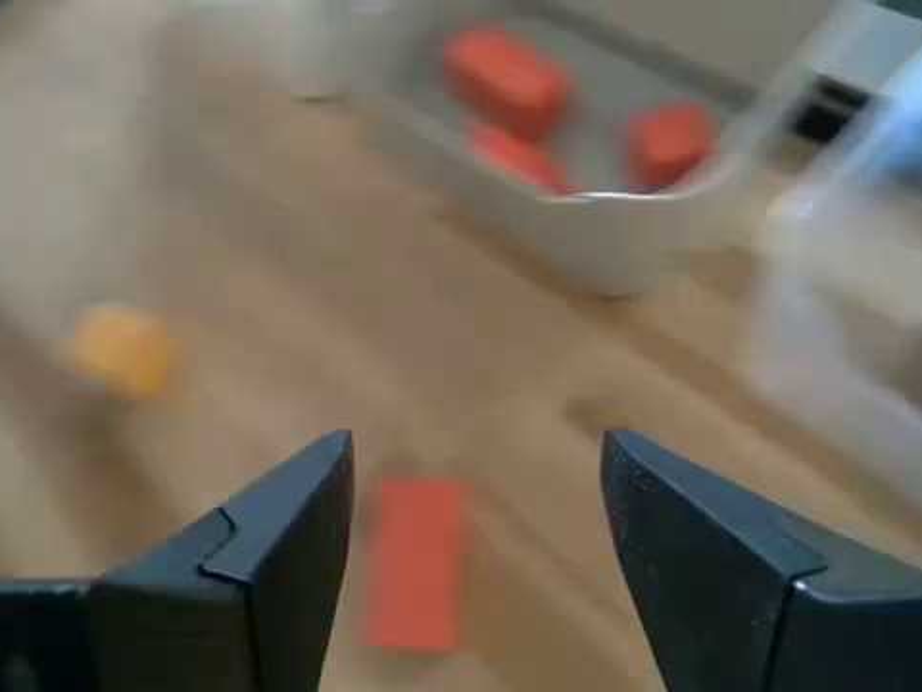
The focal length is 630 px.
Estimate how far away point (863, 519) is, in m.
0.23
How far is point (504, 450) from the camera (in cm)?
26.3
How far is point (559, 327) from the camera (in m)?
0.28
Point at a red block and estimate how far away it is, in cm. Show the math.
Pixel: (417, 558)
Edges: (411, 652), (424, 478)
Size in pixels = sqrt((424 - 411)**2 + (652 - 478)**2) = 174 px
Real size ~ 6.2 cm
Distance = focal length * real size / size in pixels = 630 * 6.2 / 174 = 22.4 cm
